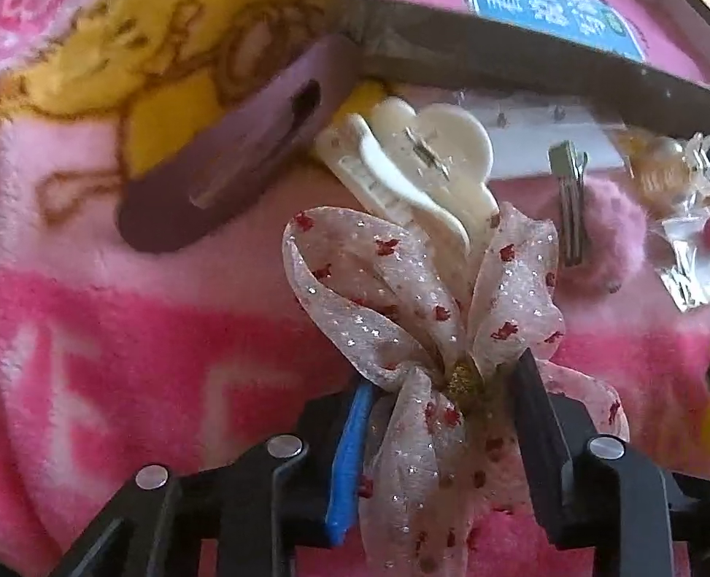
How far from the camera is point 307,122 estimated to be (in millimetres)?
152

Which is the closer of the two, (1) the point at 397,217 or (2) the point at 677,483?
(2) the point at 677,483

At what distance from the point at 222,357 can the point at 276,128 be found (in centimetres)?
7.5

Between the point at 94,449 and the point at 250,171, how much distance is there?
101 mm

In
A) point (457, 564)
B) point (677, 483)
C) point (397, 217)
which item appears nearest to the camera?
point (677, 483)

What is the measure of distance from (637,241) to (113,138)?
0.194 m

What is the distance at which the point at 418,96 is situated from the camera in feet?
0.575

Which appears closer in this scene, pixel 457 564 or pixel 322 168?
pixel 457 564

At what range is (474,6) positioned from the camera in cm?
21.5

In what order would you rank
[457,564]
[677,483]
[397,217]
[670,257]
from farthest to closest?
1. [670,257]
2. [397,217]
3. [457,564]
4. [677,483]

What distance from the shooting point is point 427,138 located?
12.7 cm

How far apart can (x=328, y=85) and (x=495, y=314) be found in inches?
4.10

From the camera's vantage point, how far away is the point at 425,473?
0.092m

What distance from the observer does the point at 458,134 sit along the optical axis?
0.127m

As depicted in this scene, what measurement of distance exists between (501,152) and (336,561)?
0.490 feet

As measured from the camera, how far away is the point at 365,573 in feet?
0.370

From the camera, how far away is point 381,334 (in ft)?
0.351

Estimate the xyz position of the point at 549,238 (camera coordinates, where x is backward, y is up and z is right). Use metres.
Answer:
(-0.119, 0.014, 0.055)

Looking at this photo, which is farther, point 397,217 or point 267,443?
point 397,217

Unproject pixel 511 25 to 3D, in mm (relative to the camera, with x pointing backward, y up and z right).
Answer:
(-143, 100, 56)

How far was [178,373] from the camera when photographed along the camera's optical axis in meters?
0.123

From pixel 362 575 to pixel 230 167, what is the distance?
12.8cm

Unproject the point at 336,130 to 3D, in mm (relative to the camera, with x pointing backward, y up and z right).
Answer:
(-142, 51, -7)
